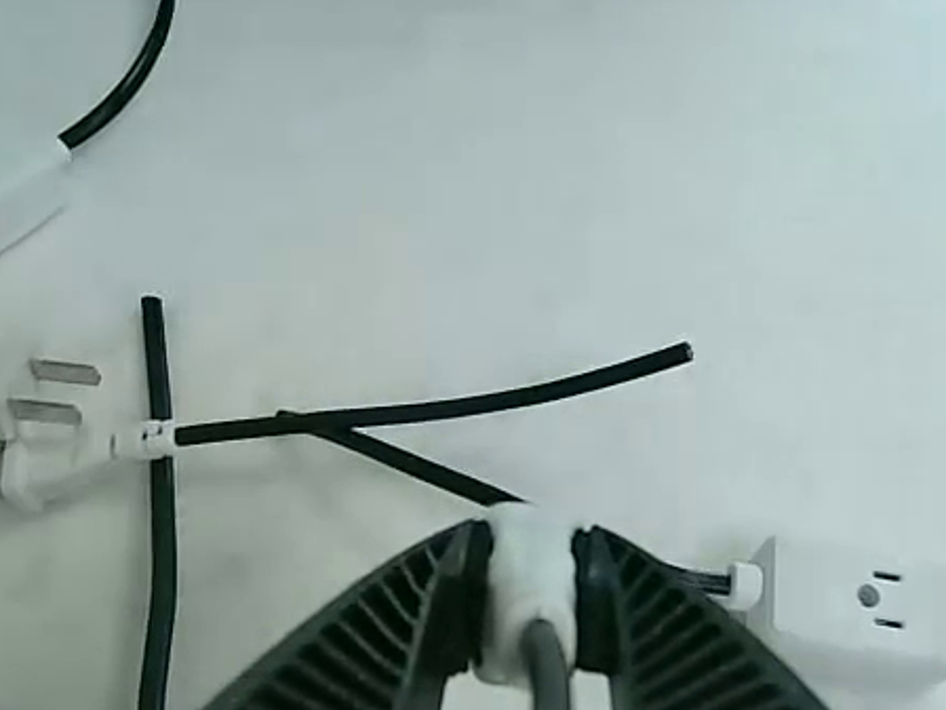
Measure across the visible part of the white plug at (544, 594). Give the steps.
Actual size ≈ 1.2 cm
Edge pixels: (488, 593), (577, 596)
Apparent size = √((577 − 488)² + (596 − 593)²) = 89 px
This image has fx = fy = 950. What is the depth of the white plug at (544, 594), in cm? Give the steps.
Depth = focal length × actual size / apparent size = 950 × 1.2 / 89 = 12.8 cm
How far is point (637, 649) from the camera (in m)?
0.11
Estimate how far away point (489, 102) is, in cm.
32.0
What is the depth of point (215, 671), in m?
0.22
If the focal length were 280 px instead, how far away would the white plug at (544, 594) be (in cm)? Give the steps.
Depth = focal length × actual size / apparent size = 280 × 1.2 / 89 = 3.8 cm
